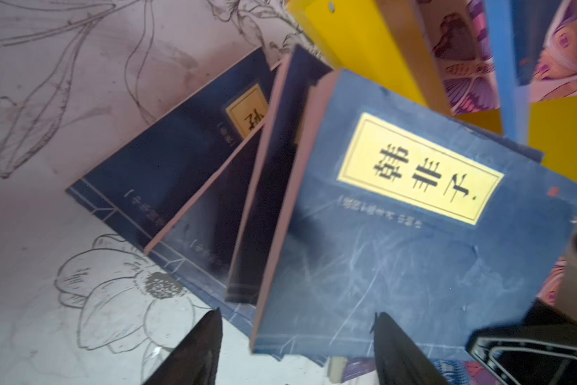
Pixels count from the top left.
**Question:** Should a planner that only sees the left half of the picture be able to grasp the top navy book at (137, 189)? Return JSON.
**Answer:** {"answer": "yes"}

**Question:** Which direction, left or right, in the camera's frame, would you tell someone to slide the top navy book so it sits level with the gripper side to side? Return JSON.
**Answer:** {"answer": "right"}

